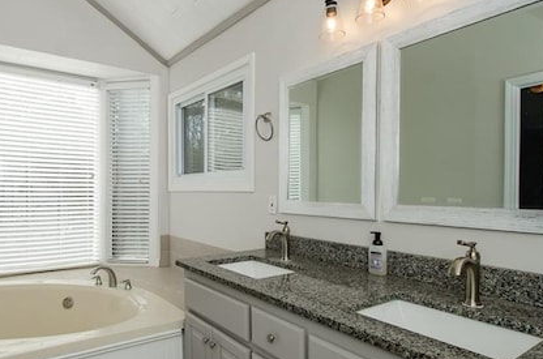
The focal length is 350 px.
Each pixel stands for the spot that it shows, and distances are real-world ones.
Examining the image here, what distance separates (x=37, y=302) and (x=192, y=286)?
1.41m

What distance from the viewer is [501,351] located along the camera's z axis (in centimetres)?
101

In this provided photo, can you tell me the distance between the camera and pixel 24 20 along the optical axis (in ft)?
8.22

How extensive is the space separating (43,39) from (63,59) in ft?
0.59

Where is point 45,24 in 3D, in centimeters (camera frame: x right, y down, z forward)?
(-172, -117, 259)

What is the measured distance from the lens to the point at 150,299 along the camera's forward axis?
7.12 feet

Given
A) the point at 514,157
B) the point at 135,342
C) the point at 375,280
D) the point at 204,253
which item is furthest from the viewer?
the point at 204,253

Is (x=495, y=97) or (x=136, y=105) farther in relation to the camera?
(x=136, y=105)

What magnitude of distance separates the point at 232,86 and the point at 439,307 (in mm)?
1910

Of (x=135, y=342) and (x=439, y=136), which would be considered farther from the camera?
(x=135, y=342)

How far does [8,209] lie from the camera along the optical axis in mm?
2731

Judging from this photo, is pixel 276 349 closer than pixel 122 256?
Yes

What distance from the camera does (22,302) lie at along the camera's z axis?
7.64 feet

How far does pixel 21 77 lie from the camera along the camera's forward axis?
111 inches

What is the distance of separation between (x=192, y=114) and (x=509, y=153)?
236cm

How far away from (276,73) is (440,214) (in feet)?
4.00

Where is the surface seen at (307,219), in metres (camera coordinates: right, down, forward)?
(0.18, 0.22, 1.91)

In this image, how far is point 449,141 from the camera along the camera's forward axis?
1376mm

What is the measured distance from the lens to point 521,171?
118cm

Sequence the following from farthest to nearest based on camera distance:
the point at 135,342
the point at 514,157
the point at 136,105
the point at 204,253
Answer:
the point at 136,105, the point at 204,253, the point at 135,342, the point at 514,157

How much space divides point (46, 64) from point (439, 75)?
290 cm

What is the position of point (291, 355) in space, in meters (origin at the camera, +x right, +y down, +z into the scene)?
(0.06, 0.59, 1.18)

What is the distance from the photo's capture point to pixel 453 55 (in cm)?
137
